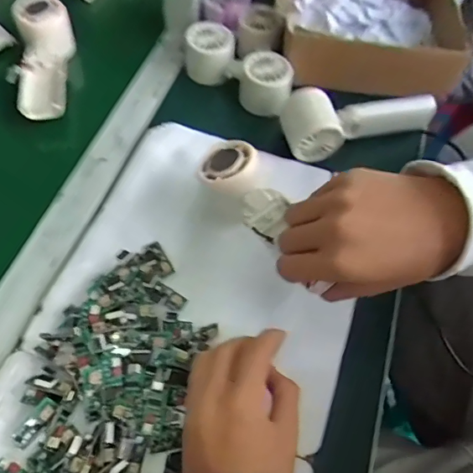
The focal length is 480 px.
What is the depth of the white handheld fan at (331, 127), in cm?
52.3
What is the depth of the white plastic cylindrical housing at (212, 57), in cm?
57.5
